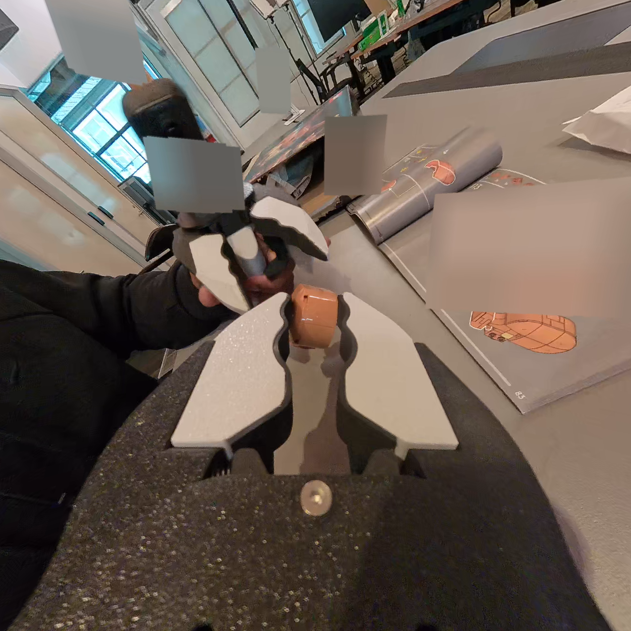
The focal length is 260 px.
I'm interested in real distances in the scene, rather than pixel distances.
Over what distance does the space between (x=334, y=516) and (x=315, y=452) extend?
140 mm

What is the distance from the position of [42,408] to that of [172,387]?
0.246 metres

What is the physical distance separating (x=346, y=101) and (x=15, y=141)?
367.0cm

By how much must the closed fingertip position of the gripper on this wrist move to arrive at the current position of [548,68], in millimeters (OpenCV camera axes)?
(269, -276, 162)

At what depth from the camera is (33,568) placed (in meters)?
0.180

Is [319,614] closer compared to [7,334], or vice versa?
[319,614]

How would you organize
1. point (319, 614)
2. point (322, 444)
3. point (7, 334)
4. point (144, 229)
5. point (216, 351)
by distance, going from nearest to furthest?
point (319, 614) < point (216, 351) < point (322, 444) < point (7, 334) < point (144, 229)

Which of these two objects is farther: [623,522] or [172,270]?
[172,270]

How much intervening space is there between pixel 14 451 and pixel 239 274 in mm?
211

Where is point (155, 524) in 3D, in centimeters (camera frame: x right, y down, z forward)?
(-2.8, 3.6, 4.6)

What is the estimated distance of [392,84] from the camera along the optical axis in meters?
0.644

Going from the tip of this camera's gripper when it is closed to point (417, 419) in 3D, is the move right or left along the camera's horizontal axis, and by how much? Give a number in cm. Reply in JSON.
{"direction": "right", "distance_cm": 2.7}

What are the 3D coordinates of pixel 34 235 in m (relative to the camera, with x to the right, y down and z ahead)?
(-2.225, -0.630, 2.093)

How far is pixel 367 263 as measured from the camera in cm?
26.9

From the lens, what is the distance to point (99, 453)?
240 mm

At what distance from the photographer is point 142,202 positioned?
1.659m

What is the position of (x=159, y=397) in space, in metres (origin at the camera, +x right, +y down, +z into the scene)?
(-0.043, 0.023, 0.073)

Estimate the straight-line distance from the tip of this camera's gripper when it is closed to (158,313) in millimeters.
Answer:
273

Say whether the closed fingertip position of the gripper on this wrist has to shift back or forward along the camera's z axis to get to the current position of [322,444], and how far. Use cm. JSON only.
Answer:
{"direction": "forward", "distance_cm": 3.2}

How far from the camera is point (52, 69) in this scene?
318.1 cm

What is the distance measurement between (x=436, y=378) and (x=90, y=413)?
12.26 inches

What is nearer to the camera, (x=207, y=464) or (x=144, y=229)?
(x=207, y=464)

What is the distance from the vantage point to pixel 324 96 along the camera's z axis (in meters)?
3.712

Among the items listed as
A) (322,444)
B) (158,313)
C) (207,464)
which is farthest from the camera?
(158,313)

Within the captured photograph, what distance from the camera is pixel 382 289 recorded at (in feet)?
0.772

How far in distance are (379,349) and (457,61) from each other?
670mm

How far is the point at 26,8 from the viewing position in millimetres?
2672
